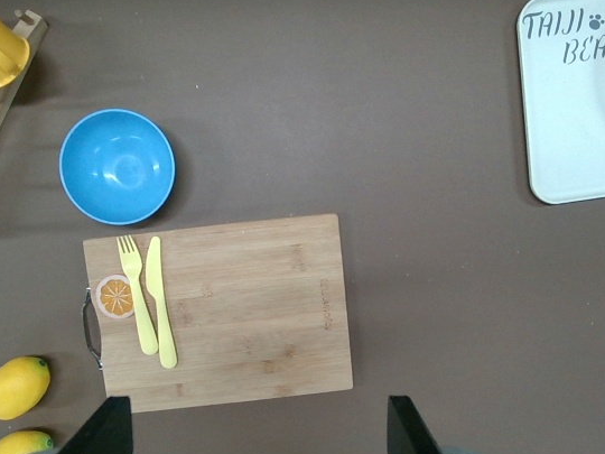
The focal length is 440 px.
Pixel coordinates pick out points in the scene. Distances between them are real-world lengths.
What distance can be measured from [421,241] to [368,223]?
0.252 ft

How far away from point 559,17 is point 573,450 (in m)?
0.593

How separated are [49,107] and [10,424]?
0.428 m

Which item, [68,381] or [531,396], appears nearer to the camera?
[68,381]

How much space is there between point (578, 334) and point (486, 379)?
5.59 inches

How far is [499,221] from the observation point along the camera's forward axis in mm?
590

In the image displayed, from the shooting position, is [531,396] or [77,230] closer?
[77,230]

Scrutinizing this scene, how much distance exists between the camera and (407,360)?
59.4 cm

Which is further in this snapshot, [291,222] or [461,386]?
[461,386]

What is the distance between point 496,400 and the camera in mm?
606

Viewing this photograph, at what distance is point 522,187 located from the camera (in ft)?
1.933

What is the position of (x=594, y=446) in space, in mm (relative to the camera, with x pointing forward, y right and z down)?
(619, 416, 314)

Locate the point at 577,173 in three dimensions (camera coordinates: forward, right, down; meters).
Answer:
(0.591, 0.367, -0.071)

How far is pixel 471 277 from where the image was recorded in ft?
1.943

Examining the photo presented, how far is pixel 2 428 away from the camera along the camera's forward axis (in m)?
0.563

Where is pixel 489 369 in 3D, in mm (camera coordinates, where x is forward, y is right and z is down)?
(602, 259, 198)

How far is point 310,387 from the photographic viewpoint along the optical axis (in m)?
0.571

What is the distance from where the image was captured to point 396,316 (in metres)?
0.589

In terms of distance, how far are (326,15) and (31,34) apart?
1.177ft

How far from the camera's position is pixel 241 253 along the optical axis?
1.821 feet

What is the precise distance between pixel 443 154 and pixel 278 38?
26.0 centimetres
